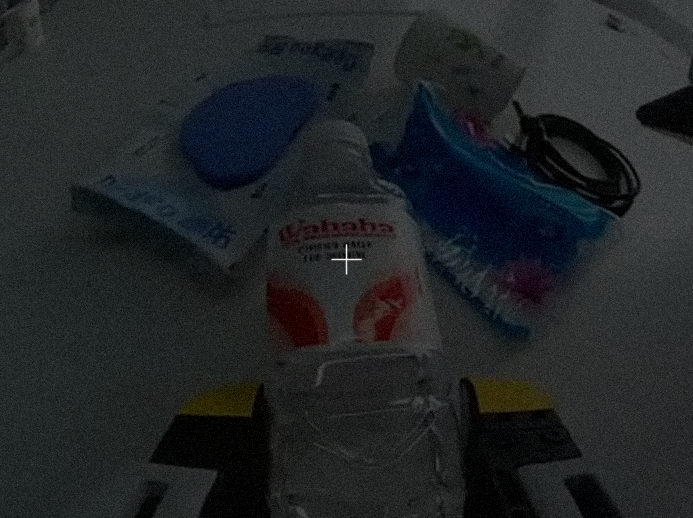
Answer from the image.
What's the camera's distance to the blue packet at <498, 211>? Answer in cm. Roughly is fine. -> 17 centimetres
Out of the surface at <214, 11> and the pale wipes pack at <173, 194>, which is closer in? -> the pale wipes pack at <173, 194>
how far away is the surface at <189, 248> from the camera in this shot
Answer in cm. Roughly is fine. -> 14 centimetres
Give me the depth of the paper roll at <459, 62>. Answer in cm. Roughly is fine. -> 21 centimetres
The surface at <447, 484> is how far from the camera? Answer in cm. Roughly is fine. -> 8 centimetres
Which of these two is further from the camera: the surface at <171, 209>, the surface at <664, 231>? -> the surface at <664, 231>
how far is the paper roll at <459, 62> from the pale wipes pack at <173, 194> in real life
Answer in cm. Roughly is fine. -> 20 centimetres
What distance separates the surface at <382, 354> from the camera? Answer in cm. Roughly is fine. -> 9 centimetres
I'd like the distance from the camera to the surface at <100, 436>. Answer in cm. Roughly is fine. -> 11 centimetres
